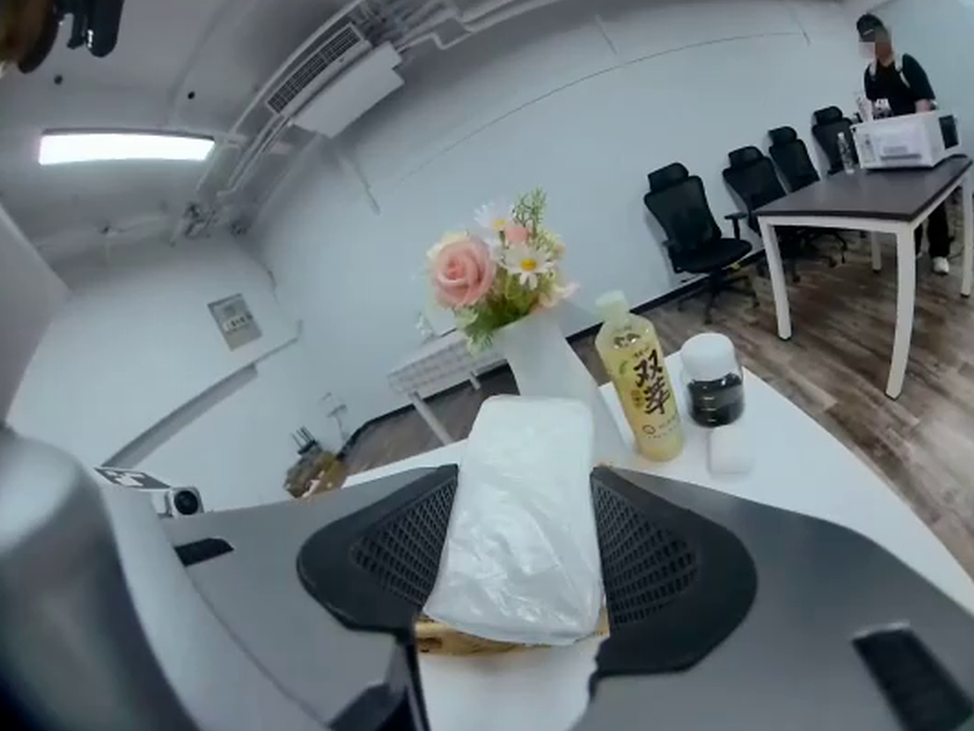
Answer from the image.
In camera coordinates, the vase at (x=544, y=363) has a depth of twenty-seven centimetres.
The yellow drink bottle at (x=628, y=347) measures five centimetres across.
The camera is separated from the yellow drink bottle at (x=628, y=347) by twenty-five centimetres.
